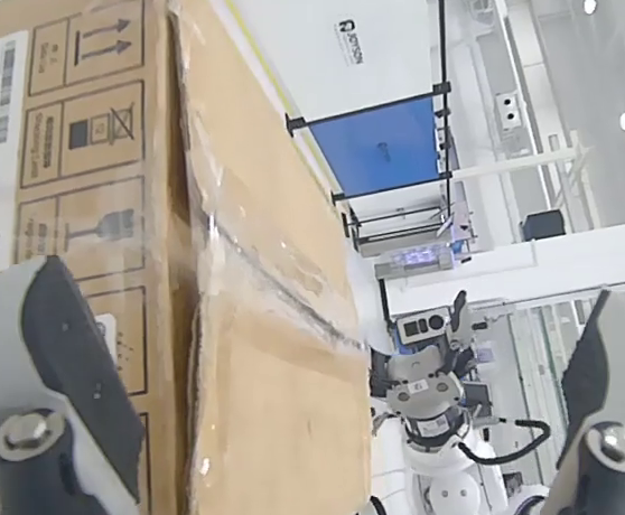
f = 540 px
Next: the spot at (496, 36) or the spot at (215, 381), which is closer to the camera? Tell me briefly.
The spot at (215, 381), by the look of it.
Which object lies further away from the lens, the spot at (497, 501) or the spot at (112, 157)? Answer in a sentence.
The spot at (497, 501) is deeper.
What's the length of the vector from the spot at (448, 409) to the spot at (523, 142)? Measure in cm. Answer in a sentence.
It comes to 842.8 cm.
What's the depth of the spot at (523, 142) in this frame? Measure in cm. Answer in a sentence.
The depth is 812.0 cm.
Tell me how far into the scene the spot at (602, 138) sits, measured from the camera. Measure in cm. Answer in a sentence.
The depth is 797.2 cm.
